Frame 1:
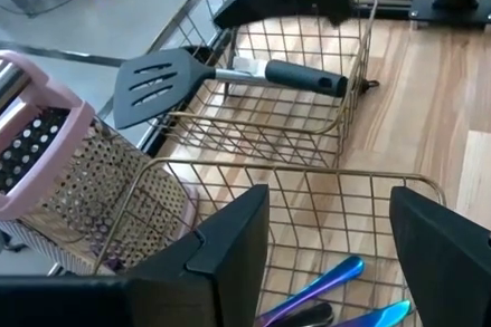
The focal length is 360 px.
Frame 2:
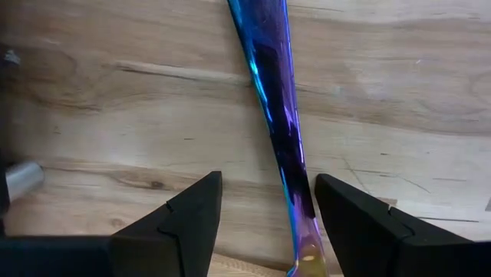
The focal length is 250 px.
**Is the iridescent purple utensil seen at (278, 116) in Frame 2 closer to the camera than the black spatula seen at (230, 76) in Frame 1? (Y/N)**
Y

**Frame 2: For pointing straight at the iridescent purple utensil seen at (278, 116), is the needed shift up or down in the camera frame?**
up

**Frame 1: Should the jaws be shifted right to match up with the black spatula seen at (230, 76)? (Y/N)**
N

